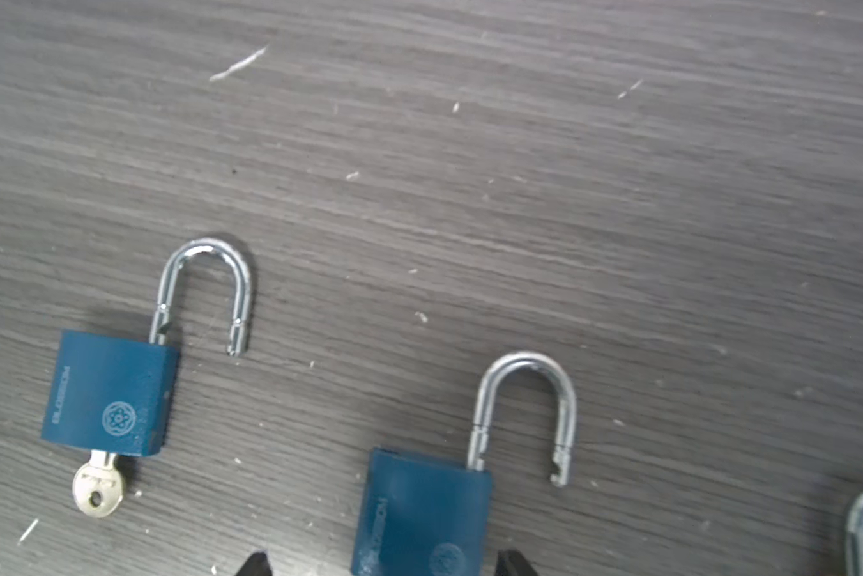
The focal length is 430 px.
(1) If the robot finishes with the silver key near (96,482) and moves on to the steel shackle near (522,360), is its sideways motion in the image to the left or right? Answer in JSON.
Solution: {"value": "right"}
(2) Counting objects from the left edge of the photo, would the silver key near (96,482) be counted before the steel shackle? Answer in JSON.
Solution: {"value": "yes"}
(3) If the gripper ignored the item closer to the image's top edge, which of the silver key near (96,482) or the steel shackle would it pick? Answer in JSON.
Solution: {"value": "the silver key"}
(4) If the photo were a map with north at the top, would the silver key near (96,482) be south of the steel shackle? Answer in JSON.
Solution: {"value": "yes"}
